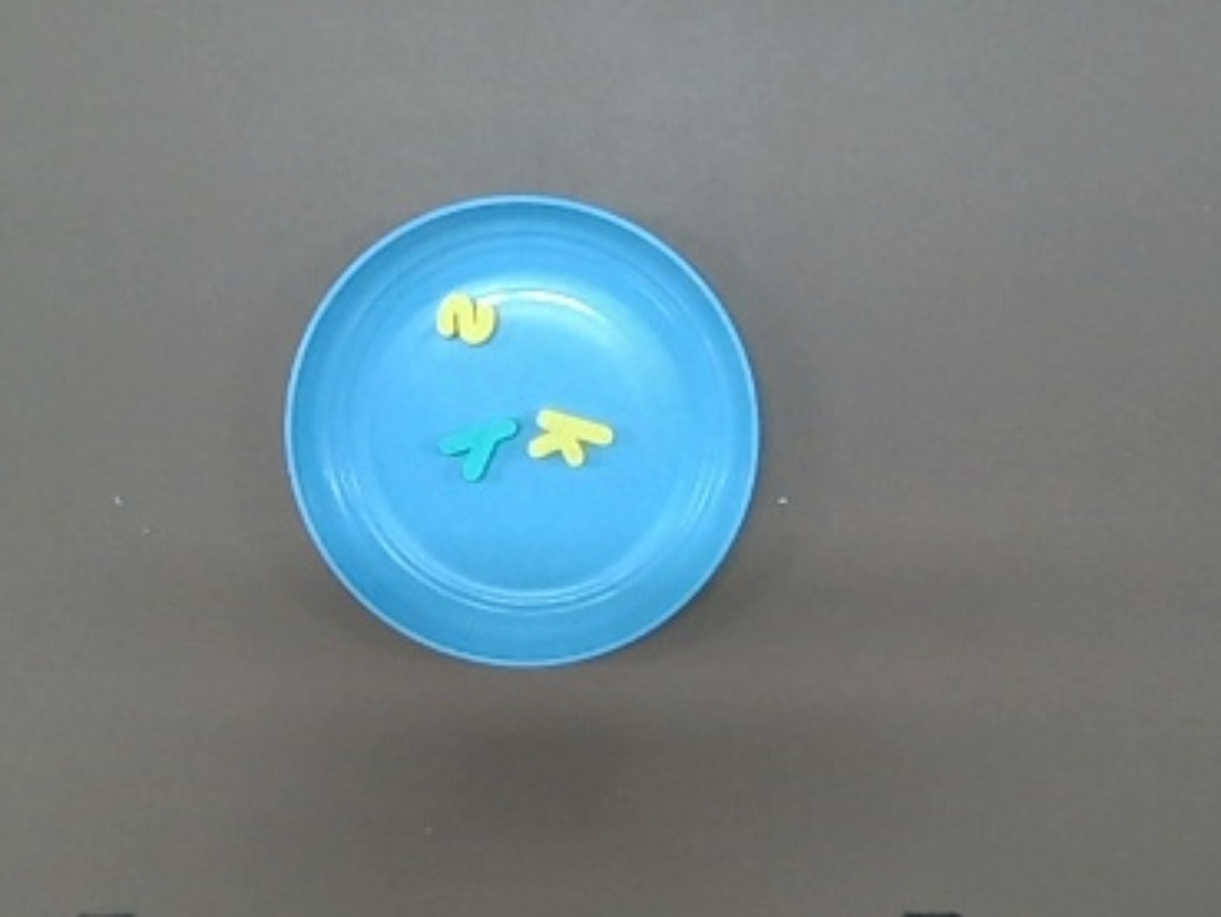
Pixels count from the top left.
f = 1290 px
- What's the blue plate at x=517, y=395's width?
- 19.7 cm
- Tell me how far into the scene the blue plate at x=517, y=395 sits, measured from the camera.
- 55.0 cm
